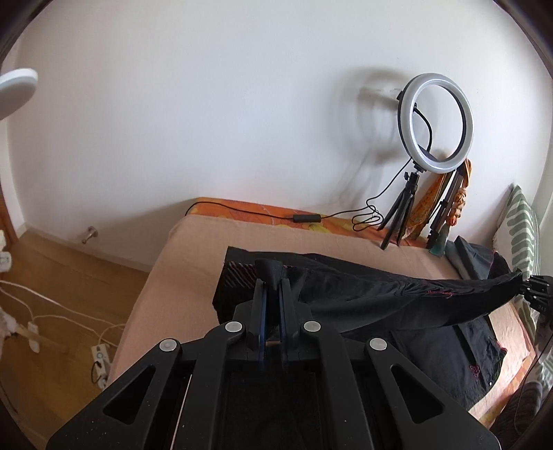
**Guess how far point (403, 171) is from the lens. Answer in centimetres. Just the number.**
50.1

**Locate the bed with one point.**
(277, 239)

